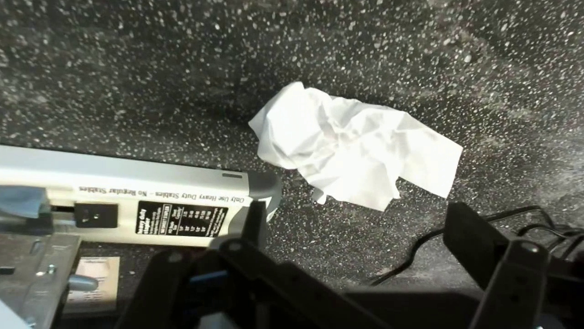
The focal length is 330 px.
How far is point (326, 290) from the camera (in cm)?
8.4
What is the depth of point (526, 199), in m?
0.38
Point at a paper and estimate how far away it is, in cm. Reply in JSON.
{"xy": [356, 144], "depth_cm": 20.9}
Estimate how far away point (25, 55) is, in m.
0.17
